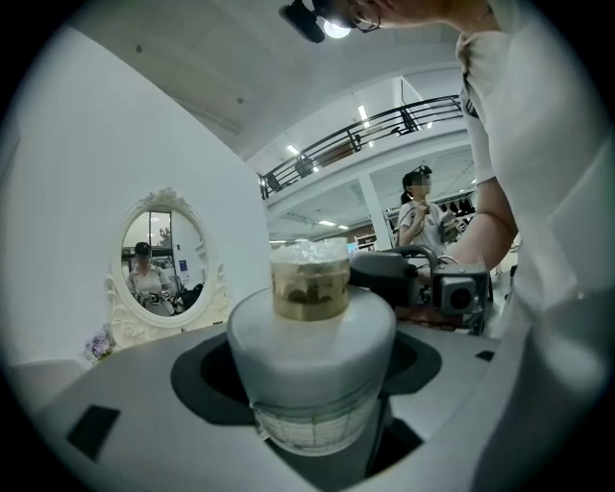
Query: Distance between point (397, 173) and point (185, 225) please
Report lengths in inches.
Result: 136.9
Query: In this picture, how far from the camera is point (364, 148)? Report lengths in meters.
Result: 2.556
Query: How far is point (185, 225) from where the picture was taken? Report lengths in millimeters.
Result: 676
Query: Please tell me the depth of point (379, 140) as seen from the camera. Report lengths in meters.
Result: 2.564
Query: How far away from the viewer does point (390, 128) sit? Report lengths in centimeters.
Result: 238.1
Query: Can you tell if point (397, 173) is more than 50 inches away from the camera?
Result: Yes.
